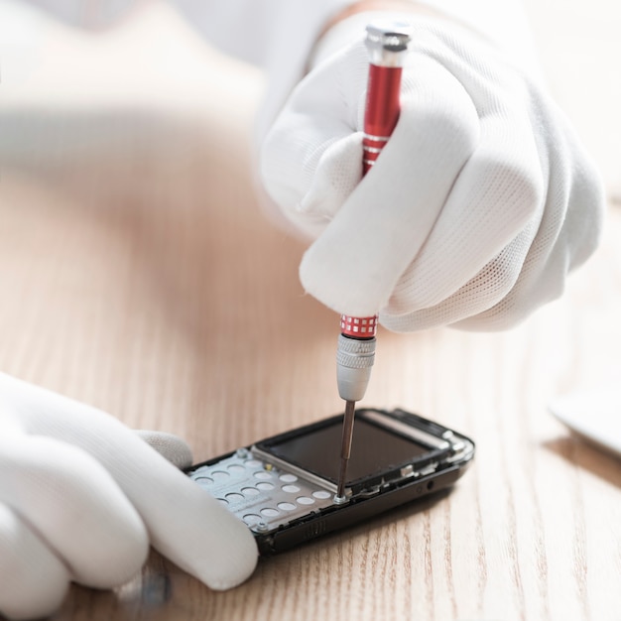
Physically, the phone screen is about 0.050m in length.
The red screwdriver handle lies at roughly 0.368m from the camera.
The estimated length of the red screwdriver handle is 0.068m.
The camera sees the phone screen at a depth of 0.435m.
